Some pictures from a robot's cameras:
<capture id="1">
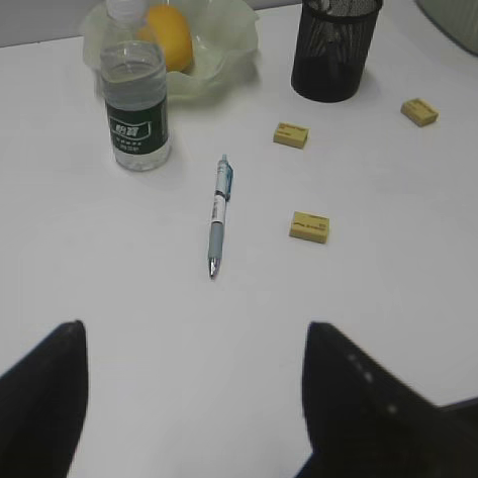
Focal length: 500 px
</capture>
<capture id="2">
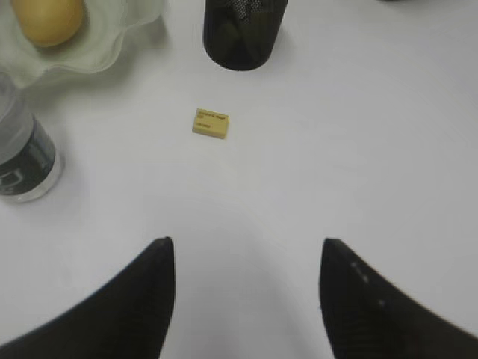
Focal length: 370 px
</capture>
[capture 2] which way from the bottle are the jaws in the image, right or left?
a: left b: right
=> b
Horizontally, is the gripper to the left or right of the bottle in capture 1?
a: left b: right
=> b
